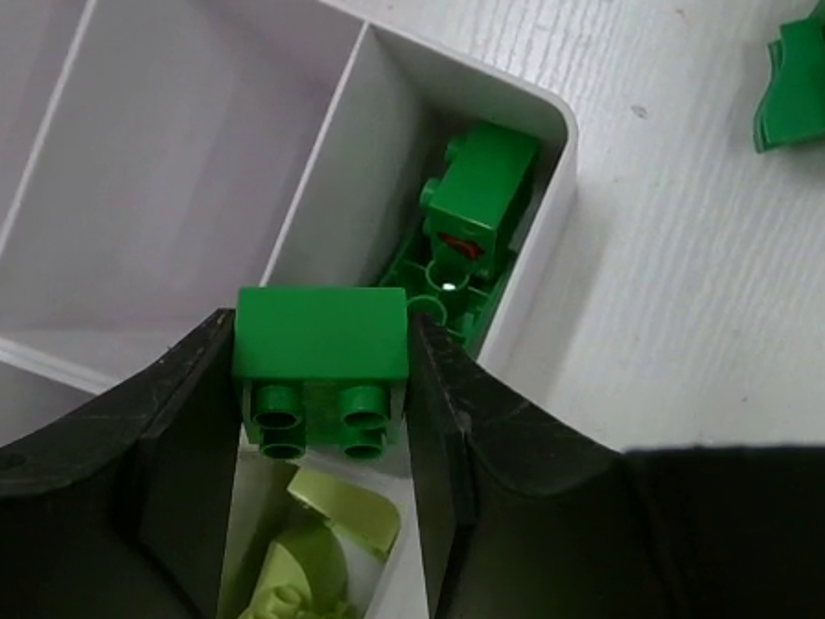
Q1. If you cut the photo in half but wanted to keep the part of the white tray at pixel [59, 128], which half would you keep, right or left?
A1. left

Q2. Which way should the camera pan to bring the white tray at pixel [59, 128] to the centre of the view, left or right?
A2. left

